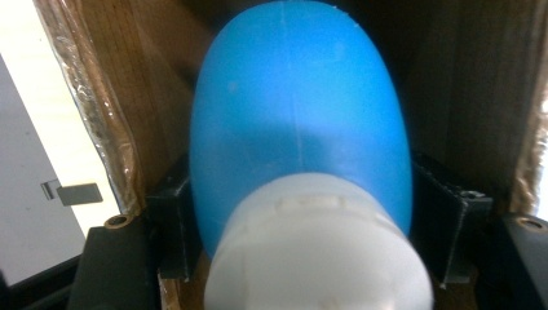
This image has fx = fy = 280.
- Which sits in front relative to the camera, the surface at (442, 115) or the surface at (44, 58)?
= surface at (442, 115)
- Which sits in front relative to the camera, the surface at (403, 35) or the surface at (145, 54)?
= surface at (145, 54)
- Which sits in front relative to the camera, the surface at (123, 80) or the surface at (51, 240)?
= surface at (123, 80)
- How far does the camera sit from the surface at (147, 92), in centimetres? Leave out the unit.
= 8.4
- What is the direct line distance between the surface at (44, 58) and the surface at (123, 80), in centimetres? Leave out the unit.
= 24.3
